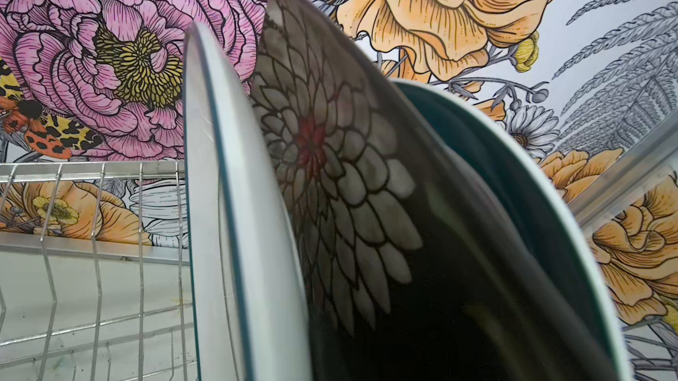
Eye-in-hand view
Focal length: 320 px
Which is in closer range of the fingertips, the white teal-rimmed plate @ (226, 213) or the dark teal plate @ (517, 165)?
=> the white teal-rimmed plate
